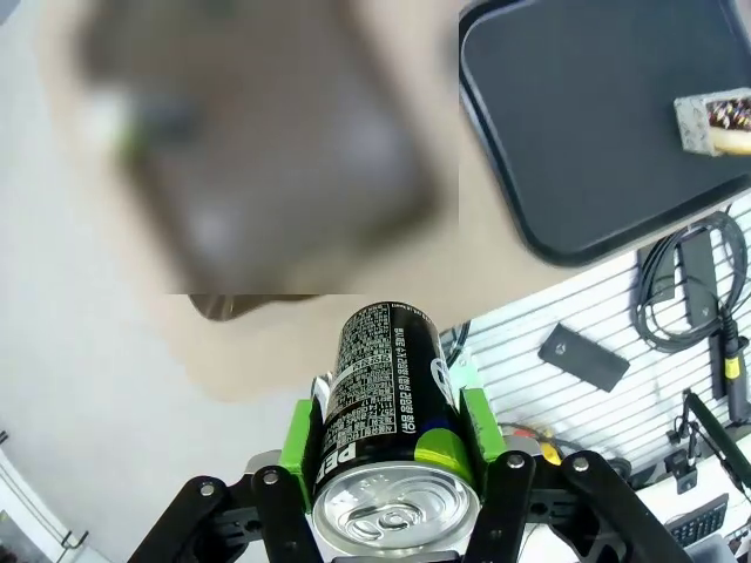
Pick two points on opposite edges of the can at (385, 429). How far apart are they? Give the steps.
True size ≈ 4.1 cm
Endpoints: (324, 429), (460, 429)
Size in pixels = 460 - 324 = 136 px
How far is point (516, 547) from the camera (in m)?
0.073
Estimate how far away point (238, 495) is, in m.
0.099
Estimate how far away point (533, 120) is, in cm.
34.9
